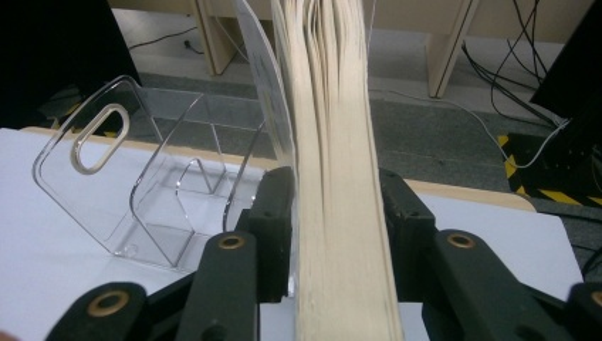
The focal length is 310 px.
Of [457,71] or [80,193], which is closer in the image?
[80,193]

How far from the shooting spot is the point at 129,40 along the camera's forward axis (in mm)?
2007

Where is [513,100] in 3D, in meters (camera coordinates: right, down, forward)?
(1.078, -0.360, 1.555)

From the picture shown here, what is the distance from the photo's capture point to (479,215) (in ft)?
1.185

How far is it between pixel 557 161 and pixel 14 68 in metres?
2.198

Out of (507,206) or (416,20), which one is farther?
(416,20)

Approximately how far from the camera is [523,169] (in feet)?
4.054

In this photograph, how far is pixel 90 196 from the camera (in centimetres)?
29.6

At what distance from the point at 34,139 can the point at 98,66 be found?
1.155m

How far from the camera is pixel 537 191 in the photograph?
1173mm

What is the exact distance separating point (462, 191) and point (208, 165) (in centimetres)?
34.1

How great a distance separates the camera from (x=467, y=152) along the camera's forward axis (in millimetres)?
1336

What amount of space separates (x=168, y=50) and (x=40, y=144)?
5.582 ft

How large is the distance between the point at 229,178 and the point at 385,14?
1240 millimetres

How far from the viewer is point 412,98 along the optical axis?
1587mm

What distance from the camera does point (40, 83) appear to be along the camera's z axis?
4.448 feet

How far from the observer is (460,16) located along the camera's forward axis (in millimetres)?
1270

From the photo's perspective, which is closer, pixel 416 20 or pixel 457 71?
pixel 416 20

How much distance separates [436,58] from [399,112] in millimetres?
346

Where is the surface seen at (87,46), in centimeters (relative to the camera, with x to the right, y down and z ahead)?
(-92.6, -54.1, 132.6)

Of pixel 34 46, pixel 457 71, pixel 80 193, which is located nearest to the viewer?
pixel 80 193

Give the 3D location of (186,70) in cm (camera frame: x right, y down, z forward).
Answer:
(-66.2, -58.4, 178.4)

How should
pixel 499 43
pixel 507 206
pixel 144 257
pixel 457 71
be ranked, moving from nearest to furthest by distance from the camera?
pixel 144 257 → pixel 507 206 → pixel 457 71 → pixel 499 43
